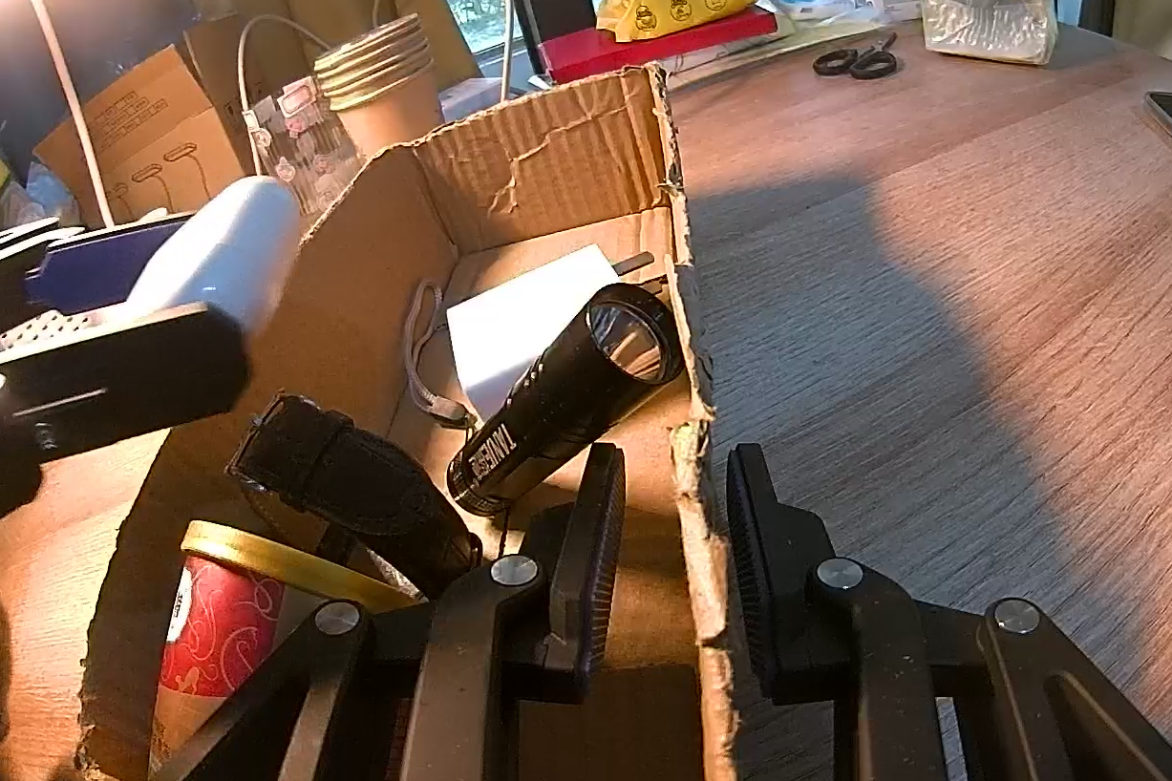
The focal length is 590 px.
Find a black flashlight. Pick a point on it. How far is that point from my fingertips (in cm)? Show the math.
Where the fingertips would meet: pixel (677, 468), depth ≈ 12.9 cm
Black flashlight: pixel (568, 397), depth ≈ 10.6 cm
Ahead = object depth − fingertip depth = 10.6 − 12.9 = -2.3 cm
Right of the fingertips ≈ -2.0 cm
Down from the fingertips ≈ -2.0 cm
Total distance = √(ahead² + right² + down²) = √((-2.3)² + (-2.0)² + (-2.0)²) = 3.6 cm
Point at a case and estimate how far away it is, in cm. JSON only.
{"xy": [224, 244], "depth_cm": 8.1}
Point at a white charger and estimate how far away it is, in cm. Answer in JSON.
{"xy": [512, 332], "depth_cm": 17.1}
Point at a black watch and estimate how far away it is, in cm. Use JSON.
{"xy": [347, 484], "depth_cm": 9.8}
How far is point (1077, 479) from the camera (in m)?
0.123
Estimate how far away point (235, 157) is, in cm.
30.9
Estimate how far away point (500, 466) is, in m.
0.126
